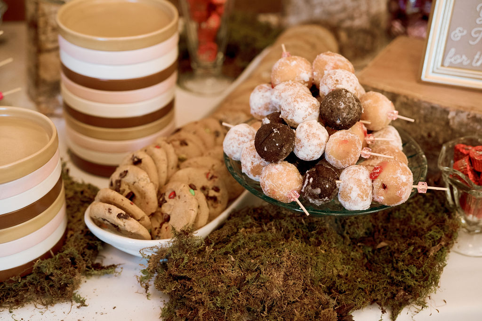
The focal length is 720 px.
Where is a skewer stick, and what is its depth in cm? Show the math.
Pixel: (424, 187)
Edges: (412, 186), (448, 189)
Apparent span = sqrt((448 - 412)^2 + (189 - 186)^2) = 36 px
Actual span: about 3.6 cm
Distance = focal length * actual span / apparent span = 720 * 3.6 / 36 = 72.0 cm
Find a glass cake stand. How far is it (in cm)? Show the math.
Pixel: (334, 203)
Edges: (244, 187), (426, 170)
Apparent span = sqrt((426 - 244)^2 + (187 - 170)^2) = 183 px
Actual span: about 18.9 cm
Distance = focal length * actual span / apparent span = 720 * 18.9 / 183 = 74.4 cm
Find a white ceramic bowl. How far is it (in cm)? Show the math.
Pixel: (144, 244)
Edges: (101, 239), (240, 206)
Apparent span = sqrt((240 - 101)^2 + (239 - 206)^2) = 143 px
Actual span: about 14.5 cm
Distance = focal length * actual span / apparent span = 720 * 14.5 / 143 = 73.0 cm
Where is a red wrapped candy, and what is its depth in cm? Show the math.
Pixel: (466, 168)
Edges: (458, 160), (477, 182)
Apparent span = sqrt((477 - 458)^2 + (182 - 160)^2) = 29 px
Actual span: about 3.1 cm
Distance = focal length * actual span / apparent span = 720 * 3.1 / 29 = 77.0 cm
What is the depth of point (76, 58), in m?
0.80
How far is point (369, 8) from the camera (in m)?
1.13
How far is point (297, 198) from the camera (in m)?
0.69
